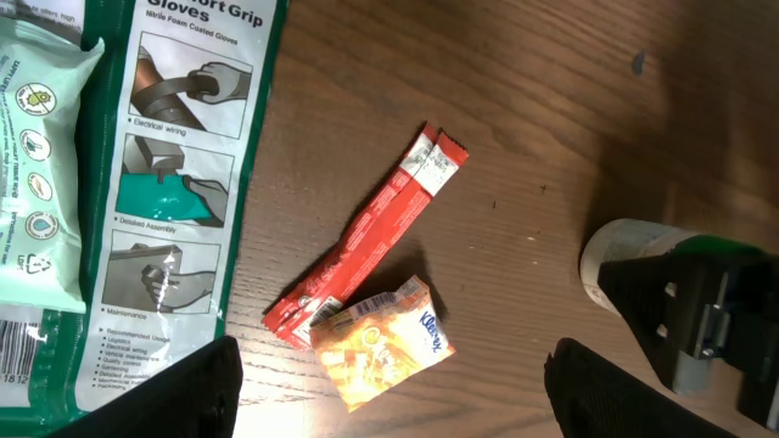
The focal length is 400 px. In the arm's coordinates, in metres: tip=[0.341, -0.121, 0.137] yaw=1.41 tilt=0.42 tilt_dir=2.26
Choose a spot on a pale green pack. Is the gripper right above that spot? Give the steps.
Pale green pack: pixel (46, 67)
Where the gripper would land: (321, 241)
Offset right in the image ≈ -0.112 m
Offset up in the image ≈ 0.083 m
Image right, in the arm's axes = (cos(yaw), sin(yaw)) = (cos(1.41), sin(1.41)) = (0.160, 0.987)
Image up, in the arm's axes = (-sin(yaw), cos(yaw)) = (-0.987, 0.160)
Move = offset right · image right + offset up · image up = -0.112 · (0.160, 0.987) + 0.083 · (-0.987, 0.160) = (-0.100, -0.097) m
Goal = tip + move = (0.341, -0.121) + (-0.100, -0.097) = (0.241, -0.218) m
Distance to move = √((-0.100)² + (-0.097)²) = 0.139 m
Lined up (within 0.02 m)? 0.139 ≥ 0.02, so no
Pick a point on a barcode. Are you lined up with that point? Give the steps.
Barcode: pixel (17, 342)
Where the gripper would land: (321, 241)
Offset right in the image ≈ -0.148 m
Offset up in the image ≈ -0.041 m
Image right, in the arm's axes = (cos(yaw), sin(yaw)) = (cos(1.41), sin(1.41)) = (0.160, 0.987)
Image up, in the arm's axes = (-sin(yaw), cos(yaw)) = (-0.987, 0.160)
Move = offset right · image right + offset up · image up = -0.148 · (0.160, 0.987) + (-0.041) · (-0.987, 0.160) = (0.017, -0.153) m
Goal = tip + move = (0.341, -0.121) + (0.017, -0.153) = (0.358, -0.274) m
Distance to move = √(0.017² + (-0.153)²) = 0.154 m
Lined up (within 0.02 m)? 0.154 ≥ 0.02, so no
